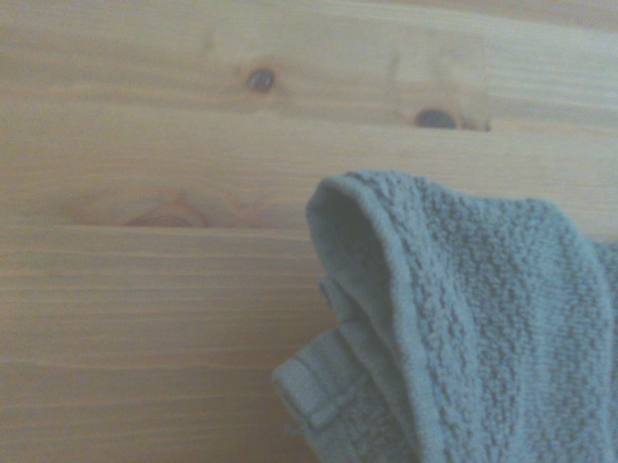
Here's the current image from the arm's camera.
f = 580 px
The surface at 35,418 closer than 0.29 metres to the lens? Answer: Yep
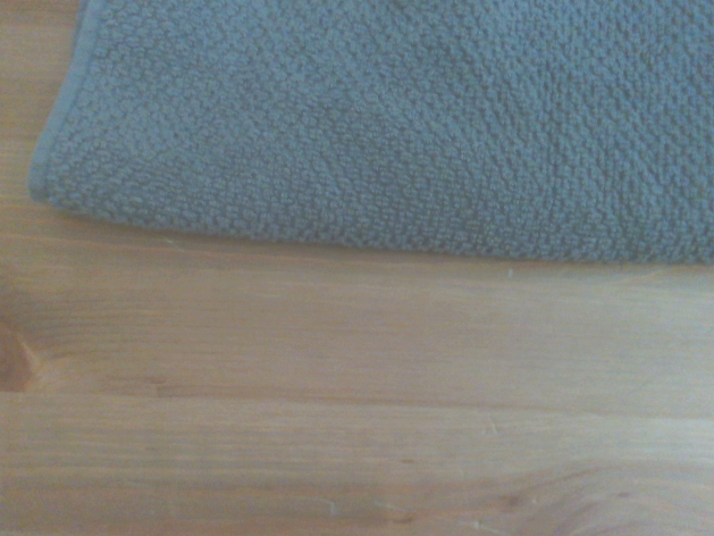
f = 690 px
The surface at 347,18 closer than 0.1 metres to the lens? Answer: Nope
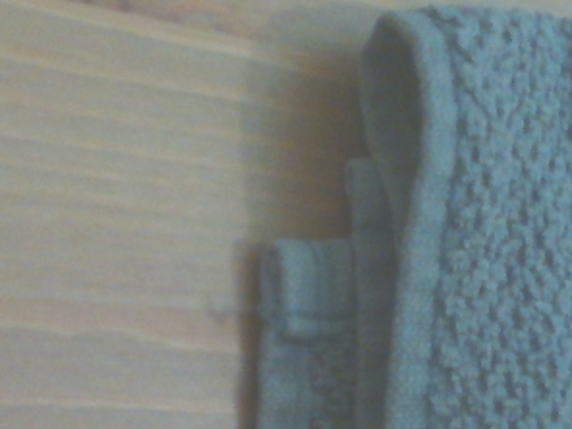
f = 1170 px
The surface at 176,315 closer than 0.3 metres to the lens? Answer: Yep
